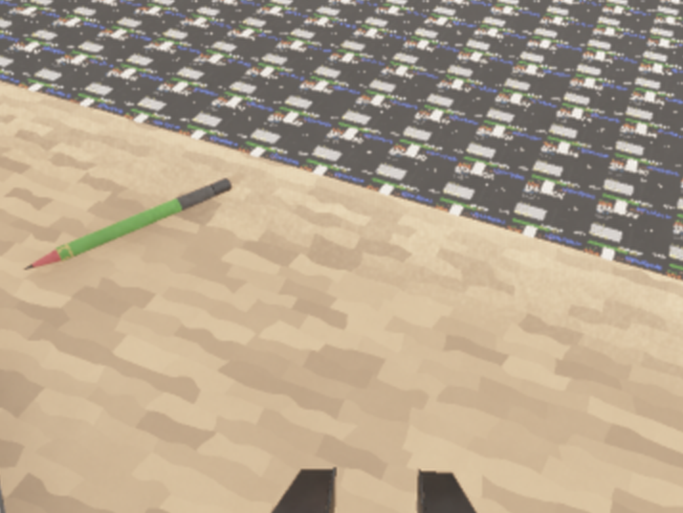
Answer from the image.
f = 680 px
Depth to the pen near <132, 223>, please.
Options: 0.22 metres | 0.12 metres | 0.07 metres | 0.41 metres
0.41 metres
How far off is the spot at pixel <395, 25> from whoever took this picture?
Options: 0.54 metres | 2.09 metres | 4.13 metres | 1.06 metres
2.09 metres
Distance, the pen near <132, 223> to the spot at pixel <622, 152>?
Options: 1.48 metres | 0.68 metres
1.48 metres
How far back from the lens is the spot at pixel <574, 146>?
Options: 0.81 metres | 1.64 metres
1.64 metres
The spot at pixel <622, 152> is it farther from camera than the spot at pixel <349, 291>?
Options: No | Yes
Yes
